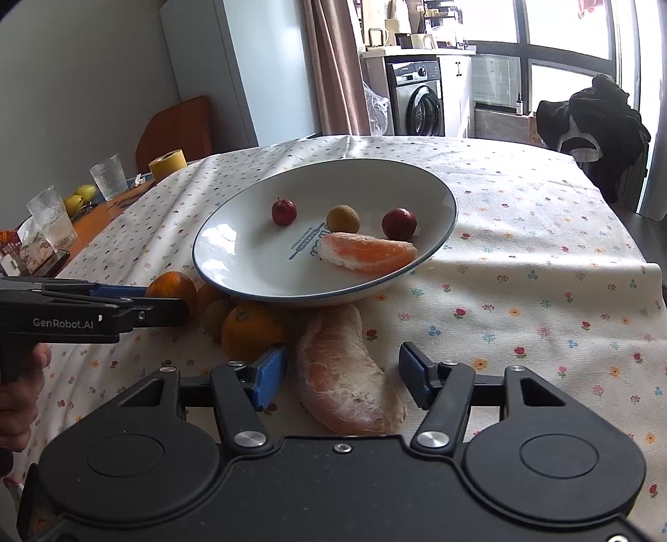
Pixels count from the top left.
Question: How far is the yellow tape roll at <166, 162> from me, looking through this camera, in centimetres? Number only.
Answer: 53.4

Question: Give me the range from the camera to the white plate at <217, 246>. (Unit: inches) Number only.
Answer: 9.5

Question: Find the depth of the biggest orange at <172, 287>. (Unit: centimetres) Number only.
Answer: 19.7

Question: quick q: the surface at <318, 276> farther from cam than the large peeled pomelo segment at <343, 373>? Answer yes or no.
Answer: Yes.

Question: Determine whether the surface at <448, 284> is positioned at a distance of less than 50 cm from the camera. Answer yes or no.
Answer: Yes.

